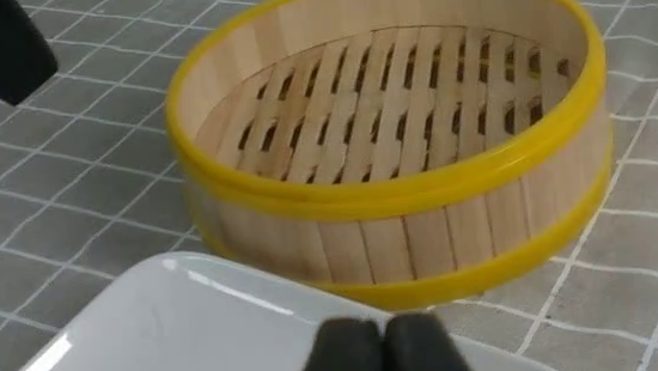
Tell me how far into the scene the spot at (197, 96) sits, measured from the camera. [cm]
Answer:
Somewhere near 56.5 cm.
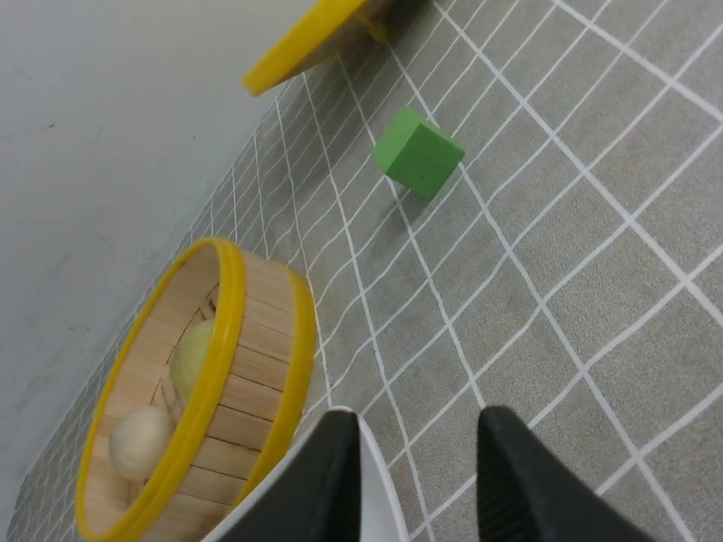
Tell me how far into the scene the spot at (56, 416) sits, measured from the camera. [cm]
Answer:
Somewhere near 101.0 cm.
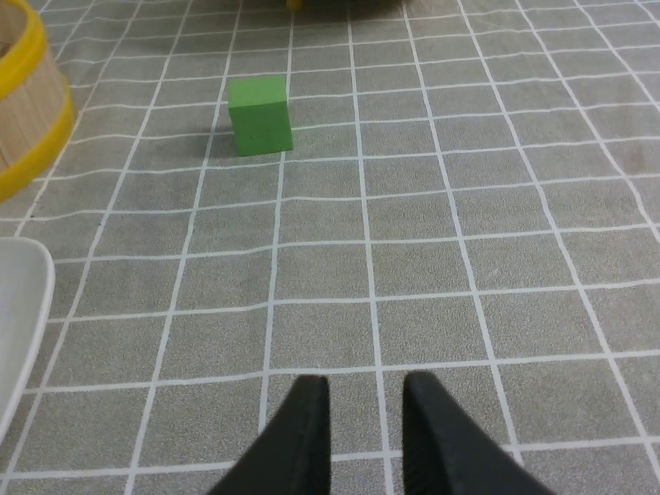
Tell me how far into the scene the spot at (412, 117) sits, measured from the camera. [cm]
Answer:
Somewhere near 41.4 cm.
